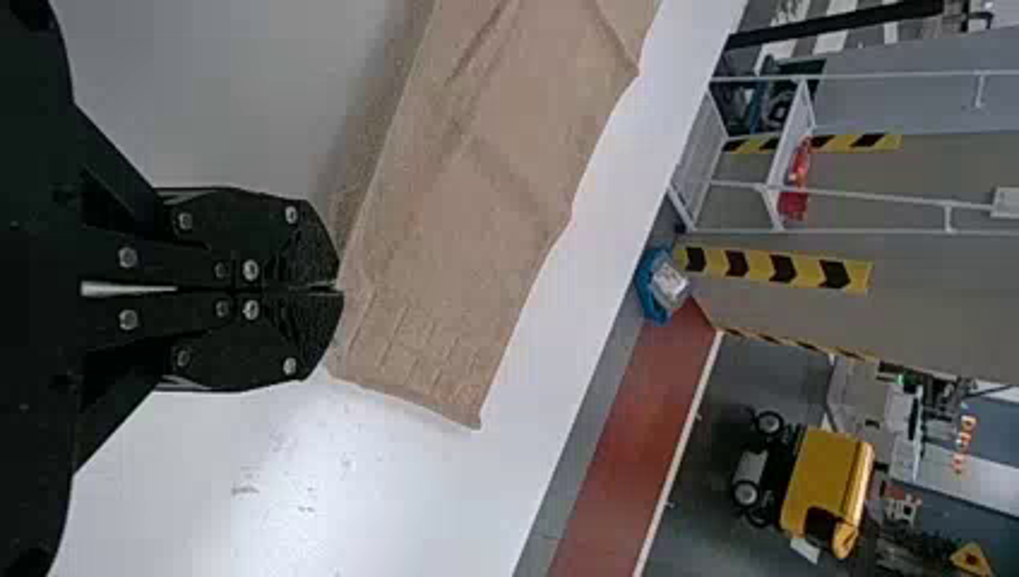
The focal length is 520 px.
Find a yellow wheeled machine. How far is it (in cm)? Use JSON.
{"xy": [801, 479], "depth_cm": 349.1}
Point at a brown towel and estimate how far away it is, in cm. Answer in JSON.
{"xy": [525, 66], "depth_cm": 44.5}
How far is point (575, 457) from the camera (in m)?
2.069
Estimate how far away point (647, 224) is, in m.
0.639
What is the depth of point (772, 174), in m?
1.969
